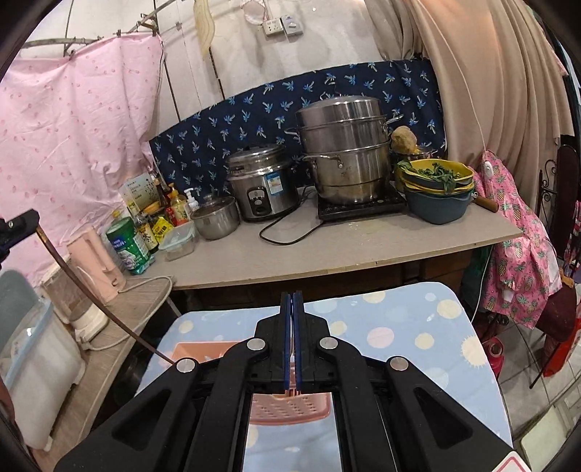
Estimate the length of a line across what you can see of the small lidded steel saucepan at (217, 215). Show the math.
Physical span ≈ 17.8 cm
Endpoints: (194, 225), (238, 208)
Apparent span = sqrt((238 - 194)^2 + (225 - 208)^2) = 47 px
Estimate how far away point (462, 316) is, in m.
0.315
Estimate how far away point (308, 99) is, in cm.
80.6
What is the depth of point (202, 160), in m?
1.017
